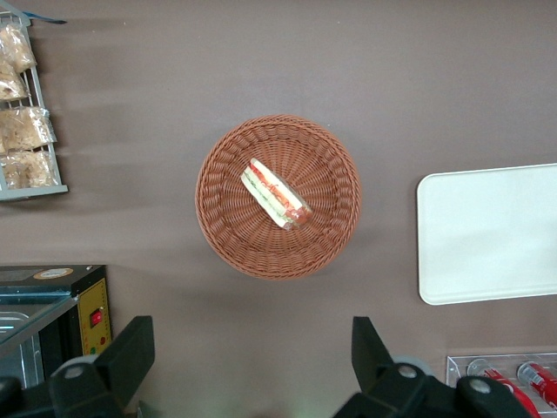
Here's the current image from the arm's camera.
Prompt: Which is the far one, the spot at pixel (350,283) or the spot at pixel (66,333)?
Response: The spot at pixel (350,283).

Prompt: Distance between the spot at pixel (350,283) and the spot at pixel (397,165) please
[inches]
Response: ~9.4in.

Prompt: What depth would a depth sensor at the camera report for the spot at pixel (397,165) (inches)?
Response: ~24.5in.

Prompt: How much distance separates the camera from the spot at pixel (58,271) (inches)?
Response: ~23.5in.

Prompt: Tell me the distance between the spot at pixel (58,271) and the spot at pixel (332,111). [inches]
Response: ~22.3in.

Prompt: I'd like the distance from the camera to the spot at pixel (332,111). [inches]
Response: ~23.8in.

